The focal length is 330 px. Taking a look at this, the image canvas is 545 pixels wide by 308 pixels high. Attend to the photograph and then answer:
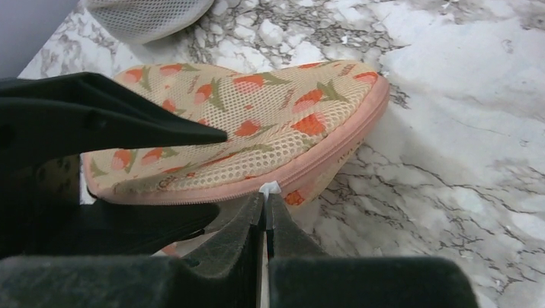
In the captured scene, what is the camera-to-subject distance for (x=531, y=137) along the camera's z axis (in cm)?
21.5

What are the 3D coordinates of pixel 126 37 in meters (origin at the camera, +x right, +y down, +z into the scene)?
(-0.163, -0.131, 0.374)

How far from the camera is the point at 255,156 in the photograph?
0.162 meters

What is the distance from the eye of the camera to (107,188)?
0.576 feet

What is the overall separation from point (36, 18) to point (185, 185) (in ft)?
1.948

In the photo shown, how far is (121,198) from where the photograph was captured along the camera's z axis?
17.2cm

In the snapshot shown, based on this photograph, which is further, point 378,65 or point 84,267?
point 378,65

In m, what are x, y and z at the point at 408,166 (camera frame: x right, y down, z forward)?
(0.102, 0.009, 0.243)

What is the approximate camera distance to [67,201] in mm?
171

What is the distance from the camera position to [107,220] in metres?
0.169

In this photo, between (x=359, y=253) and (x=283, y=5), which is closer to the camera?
(x=359, y=253)

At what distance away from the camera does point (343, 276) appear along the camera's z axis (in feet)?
0.107

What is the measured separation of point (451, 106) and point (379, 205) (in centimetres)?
9.2

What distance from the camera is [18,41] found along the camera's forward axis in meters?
0.573

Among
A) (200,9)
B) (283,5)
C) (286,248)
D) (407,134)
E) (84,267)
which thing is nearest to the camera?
(84,267)

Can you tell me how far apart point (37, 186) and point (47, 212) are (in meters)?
0.017

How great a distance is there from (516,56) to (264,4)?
0.245 meters

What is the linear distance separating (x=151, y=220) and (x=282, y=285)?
0.154m

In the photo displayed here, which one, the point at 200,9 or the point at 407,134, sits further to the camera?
the point at 200,9

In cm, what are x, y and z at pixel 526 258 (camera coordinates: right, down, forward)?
(15.6, 6.5, 19.6)

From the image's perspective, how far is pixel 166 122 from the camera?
170mm

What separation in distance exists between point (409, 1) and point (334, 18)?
68 mm

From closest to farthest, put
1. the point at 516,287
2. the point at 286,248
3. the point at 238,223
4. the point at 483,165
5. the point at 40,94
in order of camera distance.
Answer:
the point at 286,248 < the point at 238,223 < the point at 40,94 < the point at 516,287 < the point at 483,165
